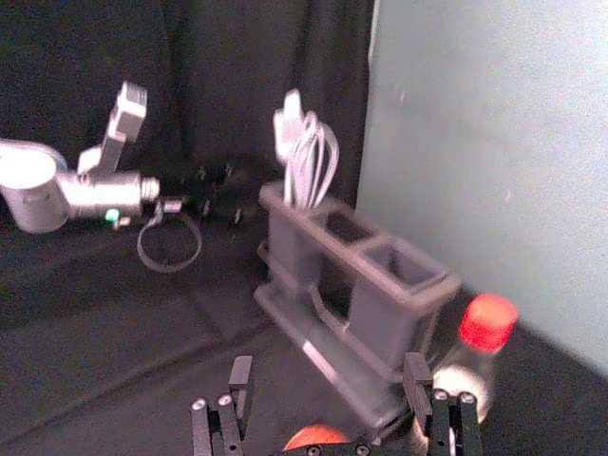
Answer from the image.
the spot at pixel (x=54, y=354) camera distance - 0.41 meters.
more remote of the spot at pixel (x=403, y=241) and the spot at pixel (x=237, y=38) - The spot at pixel (x=403, y=241).
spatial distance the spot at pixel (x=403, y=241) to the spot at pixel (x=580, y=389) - 0.65 meters.
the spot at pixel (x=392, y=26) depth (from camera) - 0.89 meters.
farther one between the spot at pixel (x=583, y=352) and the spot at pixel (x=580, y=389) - The spot at pixel (x=583, y=352).
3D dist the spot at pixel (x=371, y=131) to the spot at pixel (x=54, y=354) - 0.88 meters.
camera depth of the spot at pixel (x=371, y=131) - 1.03 meters.
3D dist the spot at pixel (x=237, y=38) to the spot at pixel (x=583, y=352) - 0.99 meters.
